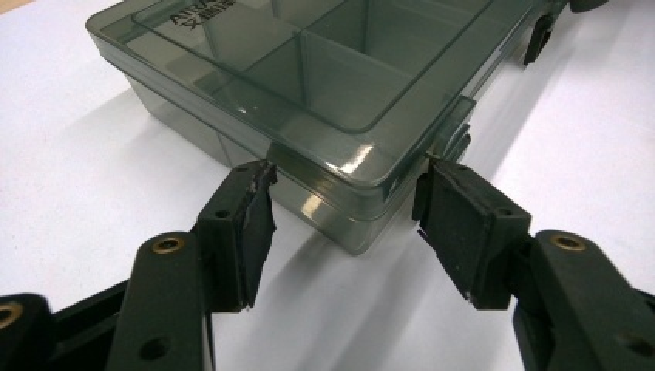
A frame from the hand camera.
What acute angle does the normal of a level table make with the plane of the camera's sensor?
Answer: 55°
